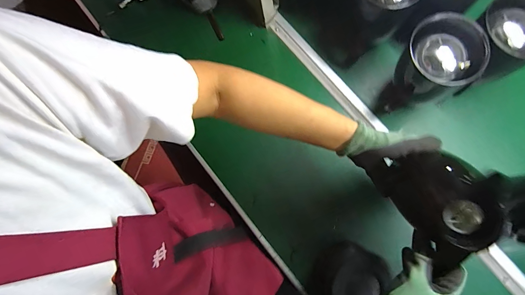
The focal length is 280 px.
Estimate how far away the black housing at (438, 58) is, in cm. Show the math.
Opposite edges: (445, 13), (389, 114)
Physical span ≈ 23.4 cm
Span in pixels = √((445 − 389)² + (114 − 13)²) = 115 px
Distance from the camera = focal length × physical span / span in pixels = 280 × 23.4 / 115 = 57.0 cm
